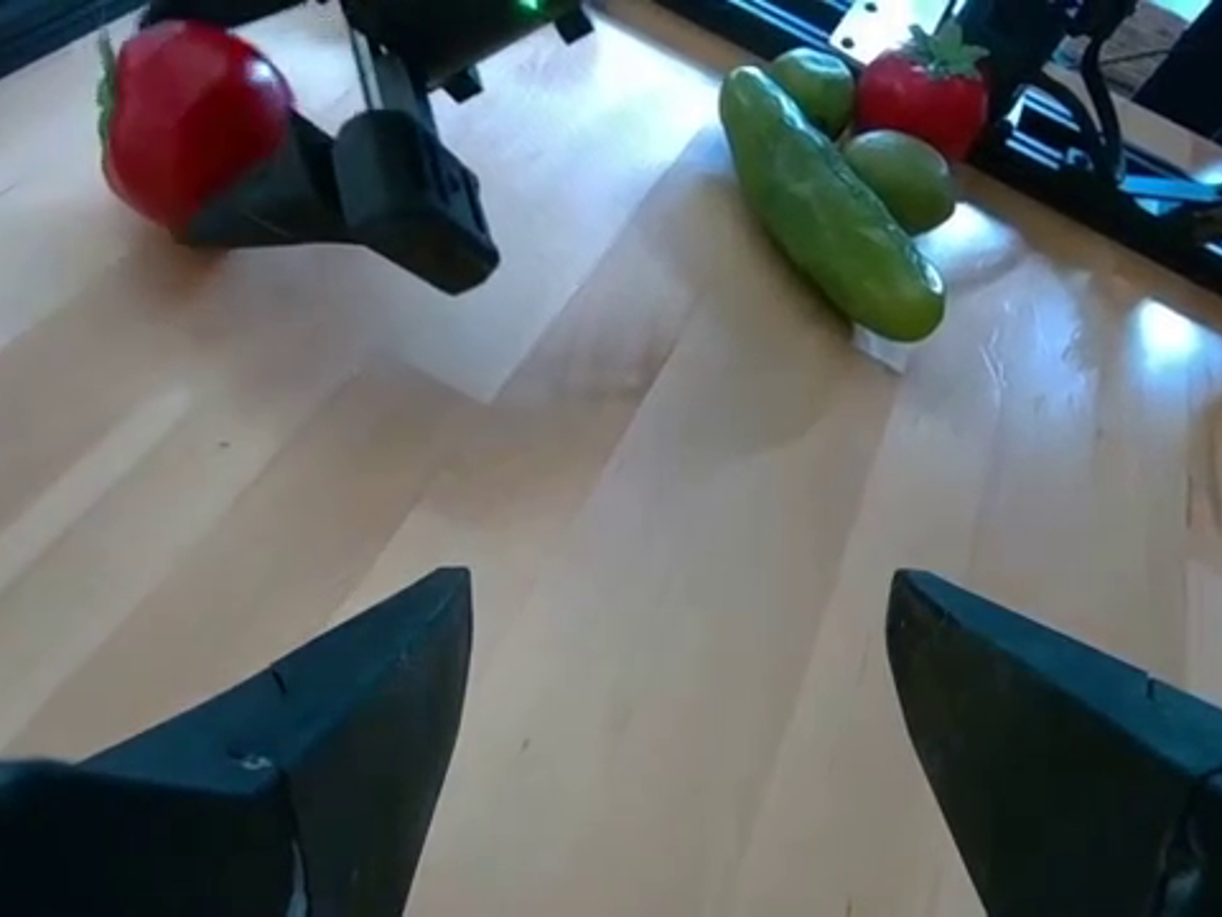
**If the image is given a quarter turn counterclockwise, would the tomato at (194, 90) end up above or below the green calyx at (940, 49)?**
below

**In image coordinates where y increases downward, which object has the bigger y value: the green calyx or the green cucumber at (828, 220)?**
the green cucumber

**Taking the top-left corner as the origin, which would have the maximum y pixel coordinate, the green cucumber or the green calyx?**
the green cucumber

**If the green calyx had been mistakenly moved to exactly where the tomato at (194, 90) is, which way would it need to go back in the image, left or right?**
right

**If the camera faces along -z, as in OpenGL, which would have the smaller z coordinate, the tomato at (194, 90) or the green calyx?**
the green calyx

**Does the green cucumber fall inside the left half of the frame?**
no

